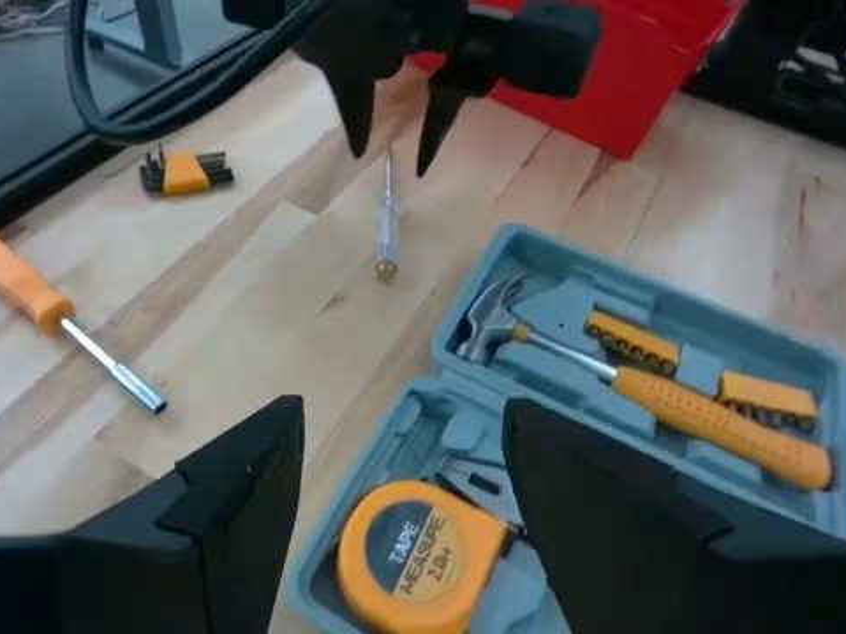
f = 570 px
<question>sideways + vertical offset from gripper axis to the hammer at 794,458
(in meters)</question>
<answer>0.196m right, 0.098m down</answer>
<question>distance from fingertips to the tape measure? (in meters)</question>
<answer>approximately 0.136m</answer>
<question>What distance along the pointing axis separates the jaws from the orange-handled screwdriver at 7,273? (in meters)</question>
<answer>approximately 0.198m</answer>
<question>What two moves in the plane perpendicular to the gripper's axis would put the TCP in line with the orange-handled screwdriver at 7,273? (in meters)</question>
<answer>0.202m left, 0.024m down</answer>
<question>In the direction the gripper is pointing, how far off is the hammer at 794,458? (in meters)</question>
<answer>approximately 0.136m</answer>
